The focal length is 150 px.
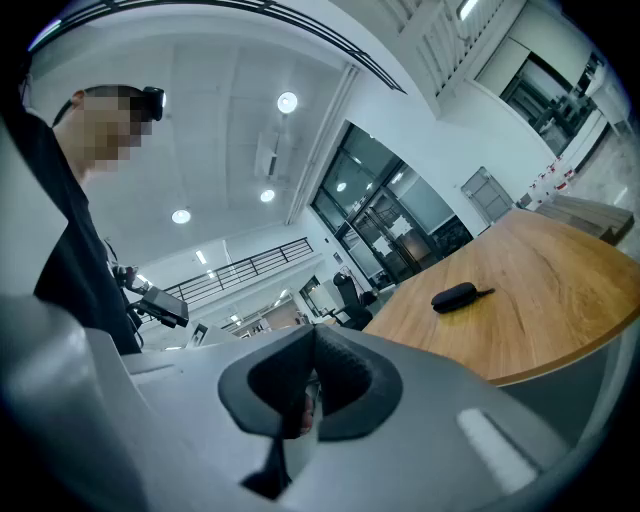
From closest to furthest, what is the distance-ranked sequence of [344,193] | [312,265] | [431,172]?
[431,172]
[344,193]
[312,265]

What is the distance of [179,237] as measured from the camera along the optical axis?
4.210 metres

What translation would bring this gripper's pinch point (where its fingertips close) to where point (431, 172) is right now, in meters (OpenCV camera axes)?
(2.169, -1.553, 2.163)

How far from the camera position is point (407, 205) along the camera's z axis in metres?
3.213

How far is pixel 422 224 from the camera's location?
3085 millimetres

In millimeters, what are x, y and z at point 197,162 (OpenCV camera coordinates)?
(-3246, -2426, 3117)

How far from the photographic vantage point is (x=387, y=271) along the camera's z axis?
420.2cm

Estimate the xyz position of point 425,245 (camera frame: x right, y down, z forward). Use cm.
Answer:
(256.1, -14.8, 313.5)

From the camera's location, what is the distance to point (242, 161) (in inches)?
153.65

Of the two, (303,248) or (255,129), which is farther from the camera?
(303,248)

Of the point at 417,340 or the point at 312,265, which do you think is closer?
the point at 417,340

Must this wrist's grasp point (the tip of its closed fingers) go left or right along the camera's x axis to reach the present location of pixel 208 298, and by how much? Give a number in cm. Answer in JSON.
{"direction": "left", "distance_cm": 310.7}

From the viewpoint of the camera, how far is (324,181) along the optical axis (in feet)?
16.503

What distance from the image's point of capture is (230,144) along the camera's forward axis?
10.814 ft

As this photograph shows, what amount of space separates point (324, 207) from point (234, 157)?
3413 mm

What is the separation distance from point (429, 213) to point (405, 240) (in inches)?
35.31

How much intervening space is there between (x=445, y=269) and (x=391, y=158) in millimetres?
3440

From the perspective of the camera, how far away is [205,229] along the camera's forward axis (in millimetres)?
4773

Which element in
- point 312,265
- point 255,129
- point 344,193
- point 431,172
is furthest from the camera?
point 312,265

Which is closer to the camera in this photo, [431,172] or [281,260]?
[431,172]

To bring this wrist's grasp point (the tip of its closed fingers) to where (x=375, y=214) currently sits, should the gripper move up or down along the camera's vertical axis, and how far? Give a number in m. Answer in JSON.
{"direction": "up", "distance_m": 1.076}

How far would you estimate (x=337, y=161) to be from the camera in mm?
4301

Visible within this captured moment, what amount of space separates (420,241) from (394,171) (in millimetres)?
1777

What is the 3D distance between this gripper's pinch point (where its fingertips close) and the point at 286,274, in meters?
5.128

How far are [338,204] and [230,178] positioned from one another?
11.805ft

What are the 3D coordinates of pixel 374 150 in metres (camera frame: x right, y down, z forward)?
(1.457, -2.575, 3.296)

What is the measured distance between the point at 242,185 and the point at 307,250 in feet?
10.923
